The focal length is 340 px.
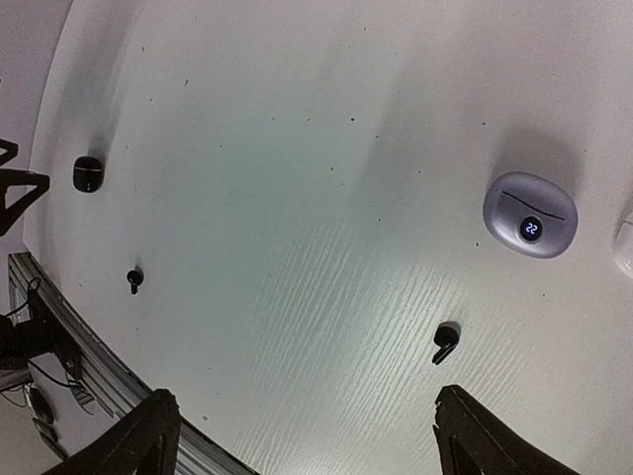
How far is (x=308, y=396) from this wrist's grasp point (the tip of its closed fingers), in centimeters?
20.3

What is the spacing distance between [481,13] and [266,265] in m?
0.259

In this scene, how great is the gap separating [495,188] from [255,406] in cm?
28.1

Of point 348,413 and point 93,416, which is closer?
point 348,413

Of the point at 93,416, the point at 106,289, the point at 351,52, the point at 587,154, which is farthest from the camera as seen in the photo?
the point at 93,416

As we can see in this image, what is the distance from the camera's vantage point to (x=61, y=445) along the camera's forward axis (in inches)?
23.28

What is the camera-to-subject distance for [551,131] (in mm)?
179

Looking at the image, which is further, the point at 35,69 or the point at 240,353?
the point at 35,69

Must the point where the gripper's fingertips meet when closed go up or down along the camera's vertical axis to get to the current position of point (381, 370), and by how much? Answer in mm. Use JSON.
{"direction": "down", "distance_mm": 50}

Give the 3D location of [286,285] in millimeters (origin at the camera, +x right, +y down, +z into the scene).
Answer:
(-19, 38, 272)

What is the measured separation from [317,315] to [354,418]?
0.321 ft

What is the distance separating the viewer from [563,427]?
188mm

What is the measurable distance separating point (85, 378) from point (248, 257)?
40.1 cm

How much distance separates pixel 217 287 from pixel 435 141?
0.726 ft

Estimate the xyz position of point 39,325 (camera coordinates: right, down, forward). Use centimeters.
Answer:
(-45.9, 14.7, 43.8)

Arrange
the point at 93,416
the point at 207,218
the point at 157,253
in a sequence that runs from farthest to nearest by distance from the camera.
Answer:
1. the point at 93,416
2. the point at 157,253
3. the point at 207,218

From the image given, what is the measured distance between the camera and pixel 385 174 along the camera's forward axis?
23.0cm

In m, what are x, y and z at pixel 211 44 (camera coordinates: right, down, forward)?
(-0.093, -0.184, 0.278)

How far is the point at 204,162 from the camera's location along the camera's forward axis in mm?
293

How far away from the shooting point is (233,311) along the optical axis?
11.70 inches

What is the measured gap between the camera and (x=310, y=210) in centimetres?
25.6

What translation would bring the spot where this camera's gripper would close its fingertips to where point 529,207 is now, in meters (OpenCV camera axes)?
(0.129, -0.070, 0.077)

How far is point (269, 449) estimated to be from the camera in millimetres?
304

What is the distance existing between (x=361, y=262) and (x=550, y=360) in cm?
16.2

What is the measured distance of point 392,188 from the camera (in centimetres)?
22.9

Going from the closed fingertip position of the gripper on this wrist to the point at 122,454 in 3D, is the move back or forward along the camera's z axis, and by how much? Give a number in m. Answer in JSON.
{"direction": "back", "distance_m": 0.033}

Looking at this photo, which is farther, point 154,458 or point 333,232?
point 333,232
